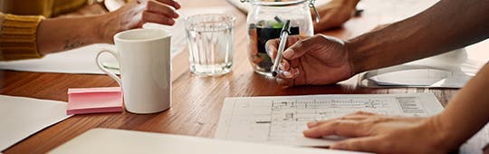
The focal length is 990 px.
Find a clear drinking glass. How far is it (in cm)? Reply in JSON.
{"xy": [210, 43], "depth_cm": 156.7}
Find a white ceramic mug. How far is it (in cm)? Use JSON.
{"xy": [143, 69], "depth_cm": 133.6}
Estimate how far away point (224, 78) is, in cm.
154.8
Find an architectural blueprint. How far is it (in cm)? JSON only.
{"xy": [309, 110], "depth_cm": 135.0}
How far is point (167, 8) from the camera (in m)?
1.622
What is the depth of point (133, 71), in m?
1.339
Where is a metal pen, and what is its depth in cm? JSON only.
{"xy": [281, 46], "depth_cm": 148.7}
